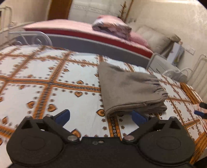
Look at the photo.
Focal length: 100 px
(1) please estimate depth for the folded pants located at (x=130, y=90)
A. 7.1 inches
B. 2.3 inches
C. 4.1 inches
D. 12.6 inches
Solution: D
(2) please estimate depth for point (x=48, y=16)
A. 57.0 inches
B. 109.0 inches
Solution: B
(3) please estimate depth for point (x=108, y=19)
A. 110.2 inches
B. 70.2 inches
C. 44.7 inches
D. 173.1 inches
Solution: C
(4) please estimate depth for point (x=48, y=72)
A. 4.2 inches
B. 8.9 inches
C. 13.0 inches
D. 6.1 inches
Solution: C
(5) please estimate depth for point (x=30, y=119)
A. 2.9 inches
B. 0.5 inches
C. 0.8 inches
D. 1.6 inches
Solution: A
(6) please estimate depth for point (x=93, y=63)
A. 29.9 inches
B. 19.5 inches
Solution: B
